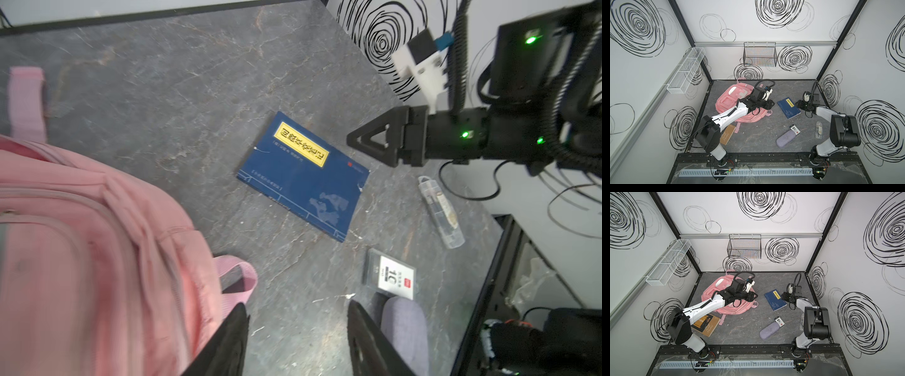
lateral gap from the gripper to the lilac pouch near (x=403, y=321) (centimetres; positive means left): -14.2
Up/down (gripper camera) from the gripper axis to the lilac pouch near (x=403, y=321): down
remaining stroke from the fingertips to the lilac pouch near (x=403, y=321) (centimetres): 11.5
